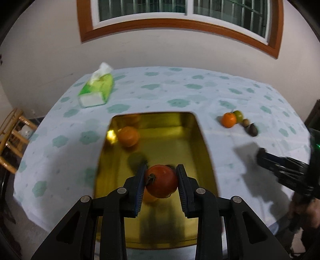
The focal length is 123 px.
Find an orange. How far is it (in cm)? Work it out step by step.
Pixel: (128, 136)
Endpoints: (118, 141), (138, 132)
Apparent span = √((138 - 118)² + (141 - 132)²) = 22 px
Actual span ≈ 4.4 cm
Distance from the camera = focal length × actual span / apparent span = 123 × 4.4 / 22 = 24.6 cm
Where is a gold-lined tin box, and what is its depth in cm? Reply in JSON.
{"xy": [202, 138], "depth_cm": 21.1}
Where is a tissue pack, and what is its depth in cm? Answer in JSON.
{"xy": [97, 91], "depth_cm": 32.1}
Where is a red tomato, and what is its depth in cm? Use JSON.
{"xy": [161, 181], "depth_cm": 9.6}
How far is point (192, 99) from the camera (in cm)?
36.3
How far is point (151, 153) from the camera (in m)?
0.241
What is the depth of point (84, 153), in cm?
24.1
